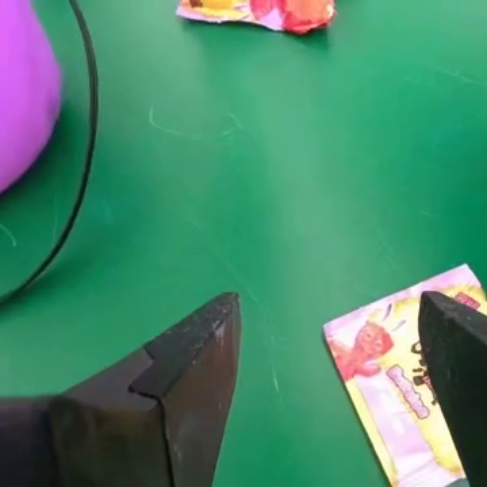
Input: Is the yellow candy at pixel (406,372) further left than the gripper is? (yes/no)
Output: no
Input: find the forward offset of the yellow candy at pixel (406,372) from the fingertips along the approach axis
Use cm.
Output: 6.9 cm forward.
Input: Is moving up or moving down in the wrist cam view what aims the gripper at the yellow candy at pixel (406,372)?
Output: Camera frame says down.
